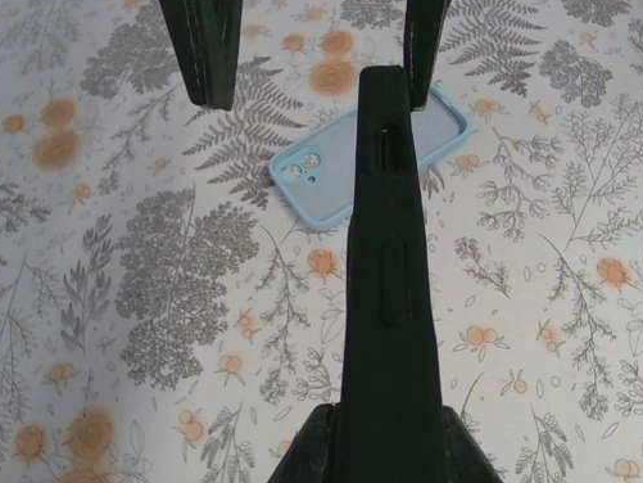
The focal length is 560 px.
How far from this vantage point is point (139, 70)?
512 mm

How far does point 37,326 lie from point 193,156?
0.17 metres

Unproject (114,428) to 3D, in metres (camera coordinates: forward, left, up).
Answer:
(0.371, 0.132, -0.120)

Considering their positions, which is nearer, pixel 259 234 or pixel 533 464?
pixel 533 464

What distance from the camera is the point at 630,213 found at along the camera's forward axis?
15.17 inches

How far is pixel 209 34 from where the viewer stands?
15.5 cm

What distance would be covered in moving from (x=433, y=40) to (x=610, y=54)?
39.5 centimetres

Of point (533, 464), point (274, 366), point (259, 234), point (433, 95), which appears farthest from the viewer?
point (433, 95)

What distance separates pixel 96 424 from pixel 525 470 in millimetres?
272

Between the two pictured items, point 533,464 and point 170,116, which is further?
point 170,116

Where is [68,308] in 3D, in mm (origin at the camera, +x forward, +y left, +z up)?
(414, 179, -48)

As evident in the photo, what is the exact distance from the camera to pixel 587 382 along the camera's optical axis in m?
0.34

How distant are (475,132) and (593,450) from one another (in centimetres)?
24.5

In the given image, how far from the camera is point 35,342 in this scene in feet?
1.33

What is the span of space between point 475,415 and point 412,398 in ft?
0.96

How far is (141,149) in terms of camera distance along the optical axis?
471mm

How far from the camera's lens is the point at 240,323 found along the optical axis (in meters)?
0.39

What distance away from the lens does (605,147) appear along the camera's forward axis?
16.25 inches

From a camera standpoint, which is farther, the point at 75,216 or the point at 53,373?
the point at 75,216

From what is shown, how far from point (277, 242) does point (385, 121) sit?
29.8 centimetres

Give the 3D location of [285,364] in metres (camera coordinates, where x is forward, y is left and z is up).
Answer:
(0.373, 0.023, -0.081)

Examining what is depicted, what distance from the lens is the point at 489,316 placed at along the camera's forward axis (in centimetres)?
36.7

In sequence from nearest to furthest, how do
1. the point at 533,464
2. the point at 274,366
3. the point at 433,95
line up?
the point at 533,464, the point at 274,366, the point at 433,95
